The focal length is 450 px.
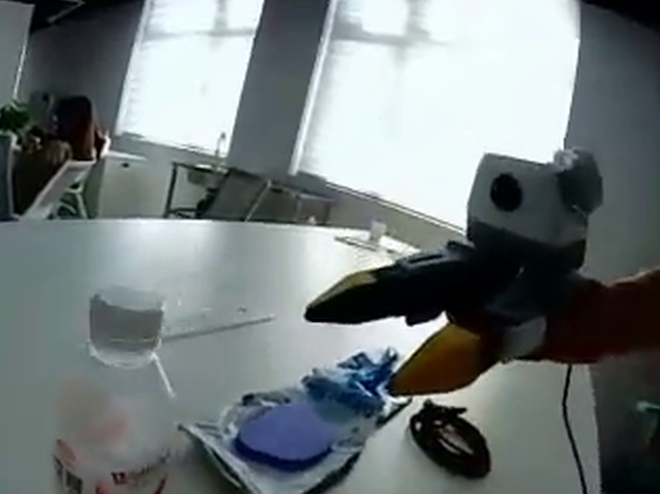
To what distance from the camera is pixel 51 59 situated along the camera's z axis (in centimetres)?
485.6

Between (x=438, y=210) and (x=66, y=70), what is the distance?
4.847 m

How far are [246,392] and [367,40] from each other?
297.7 centimetres

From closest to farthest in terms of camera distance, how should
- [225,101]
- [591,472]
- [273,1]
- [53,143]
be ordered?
[591,472] < [53,143] < [273,1] < [225,101]

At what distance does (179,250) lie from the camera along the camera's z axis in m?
0.917

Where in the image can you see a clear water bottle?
[112,442]

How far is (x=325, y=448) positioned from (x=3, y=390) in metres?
0.306

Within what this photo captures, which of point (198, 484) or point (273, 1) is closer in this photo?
point (198, 484)

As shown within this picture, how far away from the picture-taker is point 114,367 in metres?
0.160

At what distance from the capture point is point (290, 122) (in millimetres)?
3154

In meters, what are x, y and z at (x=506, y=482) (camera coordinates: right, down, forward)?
(0.216, 0.248, 0.425)

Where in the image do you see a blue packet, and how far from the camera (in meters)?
(279, 442), 0.361 meters

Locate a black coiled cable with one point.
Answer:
[451,442]

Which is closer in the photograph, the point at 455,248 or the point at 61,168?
the point at 455,248

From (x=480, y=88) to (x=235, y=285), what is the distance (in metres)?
2.340

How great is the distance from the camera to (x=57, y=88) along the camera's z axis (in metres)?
4.732

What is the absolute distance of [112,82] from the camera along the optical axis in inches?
165.66

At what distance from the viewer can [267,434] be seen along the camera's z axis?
36.8 cm

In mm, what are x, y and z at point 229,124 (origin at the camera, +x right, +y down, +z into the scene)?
(-778, -1031, 3504)

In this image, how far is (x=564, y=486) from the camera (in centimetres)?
45.0
